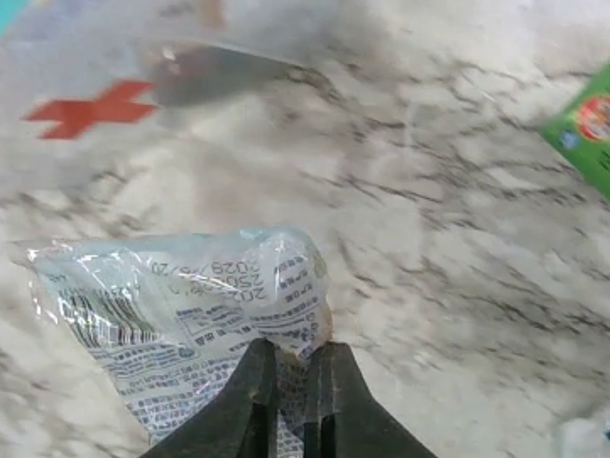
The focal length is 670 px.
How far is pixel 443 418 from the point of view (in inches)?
10.92

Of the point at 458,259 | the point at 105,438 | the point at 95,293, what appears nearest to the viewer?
the point at 95,293

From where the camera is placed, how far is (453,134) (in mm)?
266

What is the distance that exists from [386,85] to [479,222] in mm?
69

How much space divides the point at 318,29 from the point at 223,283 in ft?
0.579

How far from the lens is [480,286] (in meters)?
0.265

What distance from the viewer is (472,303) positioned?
26.8 centimetres

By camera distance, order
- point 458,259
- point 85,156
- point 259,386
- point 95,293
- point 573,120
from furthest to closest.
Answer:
point 85,156 → point 458,259 → point 573,120 → point 95,293 → point 259,386

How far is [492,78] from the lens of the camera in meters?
0.257

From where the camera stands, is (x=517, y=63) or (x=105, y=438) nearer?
(x=517, y=63)

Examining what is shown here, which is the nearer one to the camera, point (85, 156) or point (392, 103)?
point (392, 103)

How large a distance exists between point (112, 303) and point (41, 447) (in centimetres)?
31.4

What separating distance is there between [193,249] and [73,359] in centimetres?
28.5

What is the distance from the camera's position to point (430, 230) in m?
0.274

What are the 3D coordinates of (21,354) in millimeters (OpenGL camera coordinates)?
(-176, -78, -414)

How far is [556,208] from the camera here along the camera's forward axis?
24.8 centimetres

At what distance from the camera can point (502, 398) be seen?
10.39 inches

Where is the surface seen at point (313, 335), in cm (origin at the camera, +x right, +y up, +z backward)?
(0.2, -2.2, -13.7)

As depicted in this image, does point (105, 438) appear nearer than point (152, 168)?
No

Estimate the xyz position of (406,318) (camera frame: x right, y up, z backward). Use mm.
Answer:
(43, -38, -283)

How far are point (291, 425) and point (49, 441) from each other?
1.103ft

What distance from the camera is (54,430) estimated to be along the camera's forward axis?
1.328ft

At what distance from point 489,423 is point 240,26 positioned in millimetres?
182
